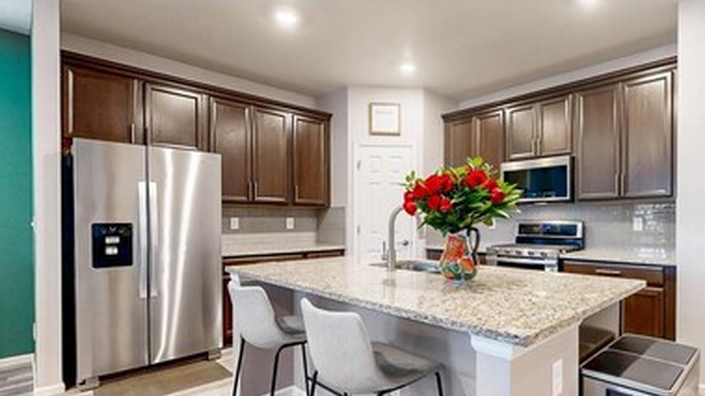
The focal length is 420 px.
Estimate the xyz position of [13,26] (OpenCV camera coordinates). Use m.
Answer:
(-2.43, -1.26, 3.93)

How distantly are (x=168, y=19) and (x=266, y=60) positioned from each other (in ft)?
2.99

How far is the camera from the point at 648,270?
257cm

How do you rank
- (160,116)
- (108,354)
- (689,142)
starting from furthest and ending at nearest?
(160,116) > (108,354) > (689,142)

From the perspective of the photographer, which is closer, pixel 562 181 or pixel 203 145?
pixel 562 181

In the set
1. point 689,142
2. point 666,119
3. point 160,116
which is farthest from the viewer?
point 160,116

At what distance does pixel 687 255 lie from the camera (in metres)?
2.35

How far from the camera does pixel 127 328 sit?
3.45 metres

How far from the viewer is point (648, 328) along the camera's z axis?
2.54m

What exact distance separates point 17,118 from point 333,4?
2.67 metres

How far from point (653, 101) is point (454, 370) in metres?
2.77

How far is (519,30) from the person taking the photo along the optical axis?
316cm

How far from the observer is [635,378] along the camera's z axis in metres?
1.20

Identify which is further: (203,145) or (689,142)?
(203,145)

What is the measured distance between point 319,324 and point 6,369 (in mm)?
3477

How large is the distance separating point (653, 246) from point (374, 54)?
305 cm

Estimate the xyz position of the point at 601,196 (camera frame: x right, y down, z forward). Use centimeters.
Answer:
(218, -2, 328)

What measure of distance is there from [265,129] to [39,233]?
6.75 feet

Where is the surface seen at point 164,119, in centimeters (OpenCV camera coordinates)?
(-152, -65, 414)

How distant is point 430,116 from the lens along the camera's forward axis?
486 centimetres

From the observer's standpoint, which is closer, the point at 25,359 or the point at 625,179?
the point at 625,179

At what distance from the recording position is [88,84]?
150 inches

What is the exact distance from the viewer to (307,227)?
211 inches
